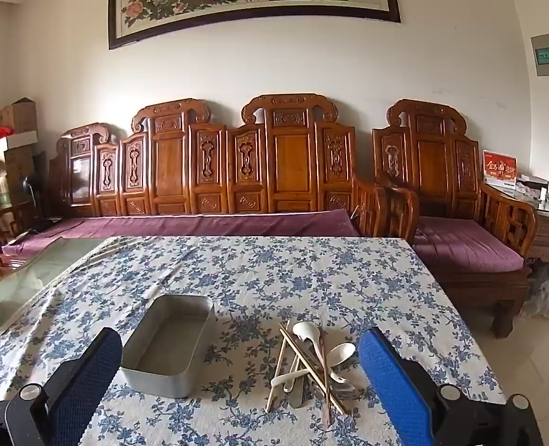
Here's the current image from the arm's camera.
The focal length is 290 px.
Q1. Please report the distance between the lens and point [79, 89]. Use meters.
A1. Depth: 1.566 m.

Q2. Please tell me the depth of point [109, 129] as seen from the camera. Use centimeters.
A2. I'd estimate 164.2 cm.

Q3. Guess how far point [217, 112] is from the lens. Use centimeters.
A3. Close to 158.5 cm.

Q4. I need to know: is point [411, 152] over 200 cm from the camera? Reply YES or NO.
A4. NO

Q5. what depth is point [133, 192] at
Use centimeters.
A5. About 164.8 cm.

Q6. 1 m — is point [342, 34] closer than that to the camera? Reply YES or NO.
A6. NO

